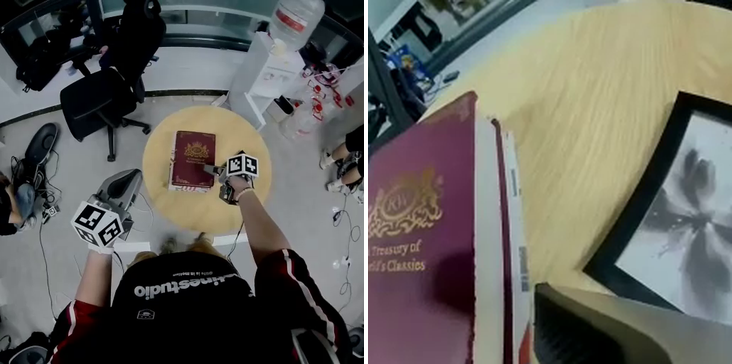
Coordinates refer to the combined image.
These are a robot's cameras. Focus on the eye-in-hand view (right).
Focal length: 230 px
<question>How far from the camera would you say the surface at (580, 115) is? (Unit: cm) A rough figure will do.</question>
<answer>23 cm</answer>
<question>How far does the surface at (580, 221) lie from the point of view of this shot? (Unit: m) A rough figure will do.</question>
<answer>0.19 m</answer>
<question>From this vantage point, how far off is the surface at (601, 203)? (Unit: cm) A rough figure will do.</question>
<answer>19 cm</answer>
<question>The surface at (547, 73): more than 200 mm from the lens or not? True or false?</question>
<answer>True</answer>
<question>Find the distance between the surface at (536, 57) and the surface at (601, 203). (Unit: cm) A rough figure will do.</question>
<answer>21 cm</answer>
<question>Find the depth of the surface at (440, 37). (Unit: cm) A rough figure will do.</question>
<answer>109 cm</answer>
